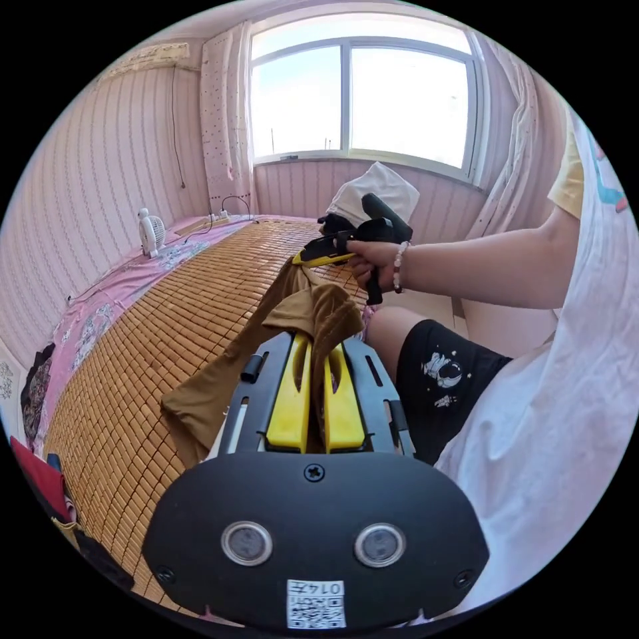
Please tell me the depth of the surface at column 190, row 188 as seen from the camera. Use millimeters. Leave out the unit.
1194
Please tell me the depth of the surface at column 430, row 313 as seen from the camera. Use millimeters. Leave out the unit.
1110
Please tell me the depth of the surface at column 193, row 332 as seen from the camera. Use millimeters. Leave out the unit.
383
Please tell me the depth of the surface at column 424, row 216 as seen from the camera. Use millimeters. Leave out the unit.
1033
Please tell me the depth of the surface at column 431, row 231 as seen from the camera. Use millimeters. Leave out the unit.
1079
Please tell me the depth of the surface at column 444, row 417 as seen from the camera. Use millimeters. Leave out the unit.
208
